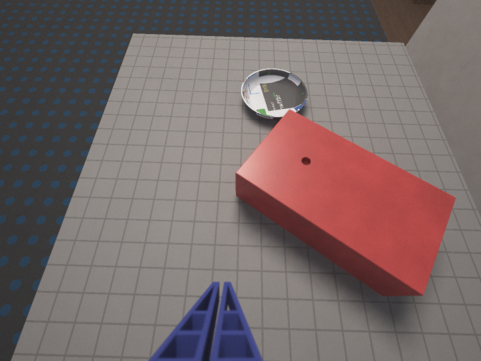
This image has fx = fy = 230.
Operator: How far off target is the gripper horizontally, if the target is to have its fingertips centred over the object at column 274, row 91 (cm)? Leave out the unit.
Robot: 24.2
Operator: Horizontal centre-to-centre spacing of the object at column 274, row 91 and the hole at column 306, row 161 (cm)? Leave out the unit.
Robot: 12.9
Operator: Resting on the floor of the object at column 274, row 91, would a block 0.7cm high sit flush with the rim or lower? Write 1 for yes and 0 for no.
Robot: 1
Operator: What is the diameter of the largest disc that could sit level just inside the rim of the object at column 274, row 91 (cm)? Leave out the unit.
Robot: 8.3
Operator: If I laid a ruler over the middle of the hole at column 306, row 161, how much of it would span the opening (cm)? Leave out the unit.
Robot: 0.9
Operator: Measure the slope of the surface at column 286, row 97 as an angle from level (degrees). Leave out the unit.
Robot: 0
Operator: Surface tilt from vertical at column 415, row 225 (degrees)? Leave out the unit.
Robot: 90
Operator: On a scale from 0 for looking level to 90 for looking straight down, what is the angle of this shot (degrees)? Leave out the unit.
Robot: 64
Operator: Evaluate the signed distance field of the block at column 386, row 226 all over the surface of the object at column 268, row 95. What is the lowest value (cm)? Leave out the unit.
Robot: 2.2
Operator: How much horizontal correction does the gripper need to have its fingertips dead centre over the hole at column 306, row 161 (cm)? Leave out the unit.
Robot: 12.9
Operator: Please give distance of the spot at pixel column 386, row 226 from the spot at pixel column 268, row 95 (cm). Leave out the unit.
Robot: 21.5
